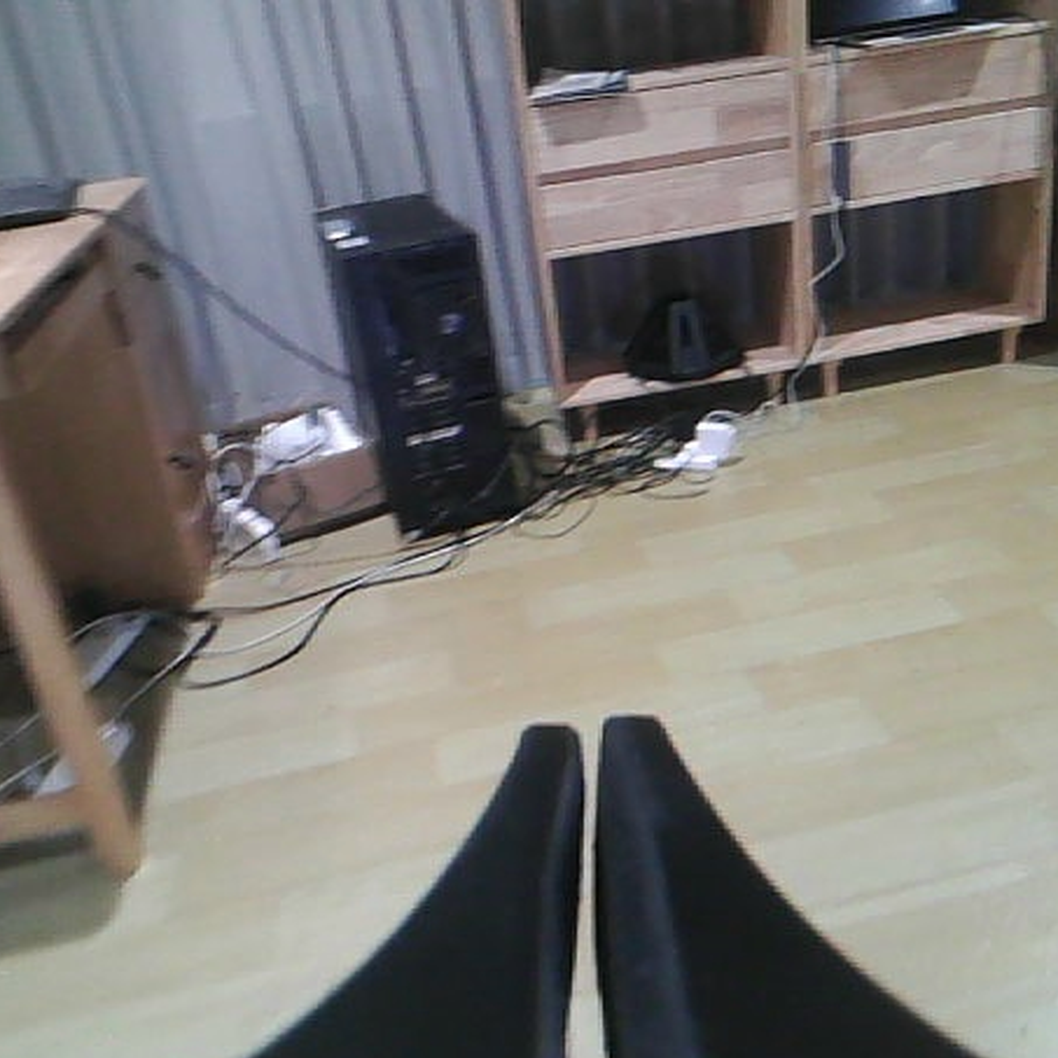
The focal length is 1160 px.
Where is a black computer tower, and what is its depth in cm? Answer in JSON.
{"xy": [419, 351], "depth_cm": 217.1}
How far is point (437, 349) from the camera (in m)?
2.18
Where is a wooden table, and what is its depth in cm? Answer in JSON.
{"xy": [10, 307], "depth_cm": 140.7}
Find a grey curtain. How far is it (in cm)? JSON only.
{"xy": [223, 141], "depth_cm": 262.2}
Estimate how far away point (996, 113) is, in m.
2.52
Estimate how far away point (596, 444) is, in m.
2.67
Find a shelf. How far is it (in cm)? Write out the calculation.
Pixel: (676, 197)
Endpoints: (533, 212), (1047, 212)
Span in pixels = 1047 - 533 = 514 px
Real span ≈ 119.1 cm
Distance from the camera = focal length × real span / span in pixels = 1160 × 119.1 / 514 = 268.8 cm
